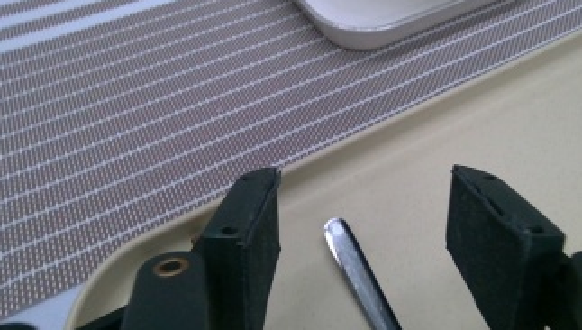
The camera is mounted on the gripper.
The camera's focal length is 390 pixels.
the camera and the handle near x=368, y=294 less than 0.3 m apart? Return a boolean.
true

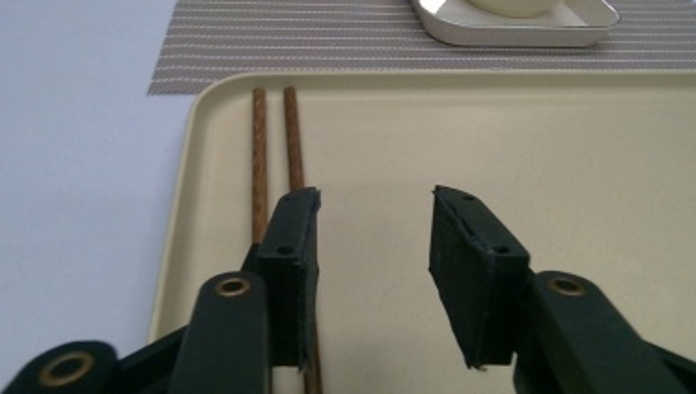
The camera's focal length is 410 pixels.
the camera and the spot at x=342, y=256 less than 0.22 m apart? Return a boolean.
true

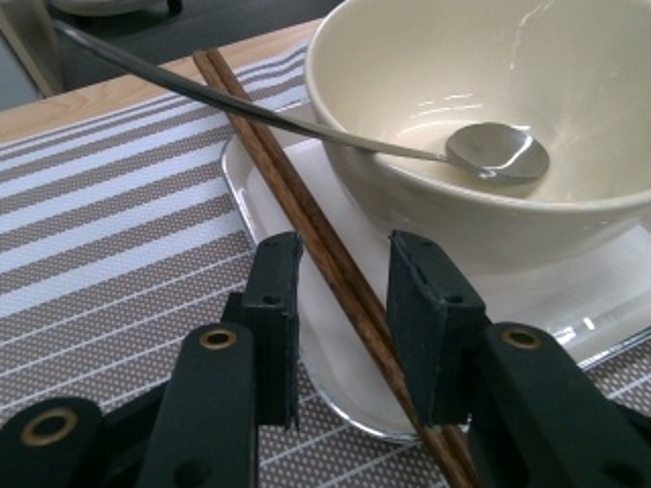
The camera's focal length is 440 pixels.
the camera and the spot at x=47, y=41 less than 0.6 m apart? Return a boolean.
false

